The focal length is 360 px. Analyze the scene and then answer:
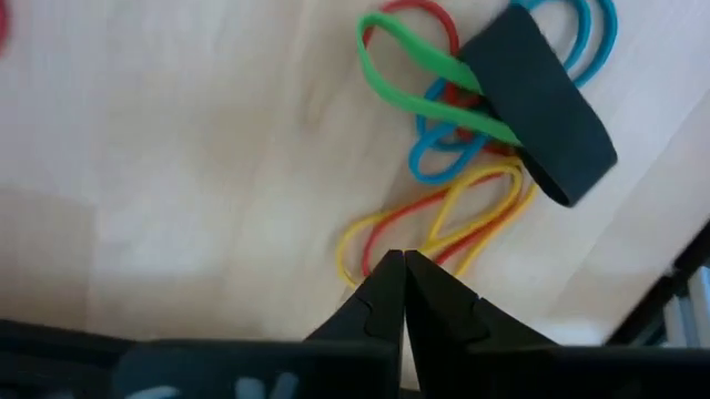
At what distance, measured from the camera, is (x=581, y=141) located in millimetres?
105

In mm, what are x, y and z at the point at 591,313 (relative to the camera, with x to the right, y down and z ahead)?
(108, 51, 164)

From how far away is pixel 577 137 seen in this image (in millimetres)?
105

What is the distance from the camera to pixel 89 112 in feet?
0.343

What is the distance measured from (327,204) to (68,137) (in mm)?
81

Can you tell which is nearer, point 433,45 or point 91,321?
point 433,45

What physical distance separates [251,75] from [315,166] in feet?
0.111

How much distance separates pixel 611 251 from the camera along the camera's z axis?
5.91 inches

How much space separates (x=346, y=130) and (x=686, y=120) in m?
0.123

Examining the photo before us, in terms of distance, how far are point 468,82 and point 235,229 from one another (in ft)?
0.294

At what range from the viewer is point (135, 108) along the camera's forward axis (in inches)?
4.16

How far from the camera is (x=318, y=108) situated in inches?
4.39

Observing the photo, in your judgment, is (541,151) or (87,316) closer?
(541,151)

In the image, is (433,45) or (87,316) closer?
(433,45)

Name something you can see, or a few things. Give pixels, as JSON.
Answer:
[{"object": "yellow band", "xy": [445, 222]}]

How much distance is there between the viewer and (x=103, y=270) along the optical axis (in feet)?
0.415

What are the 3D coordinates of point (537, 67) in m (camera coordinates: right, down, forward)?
(0.051, -0.039, 0.101)

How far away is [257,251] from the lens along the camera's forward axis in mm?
130
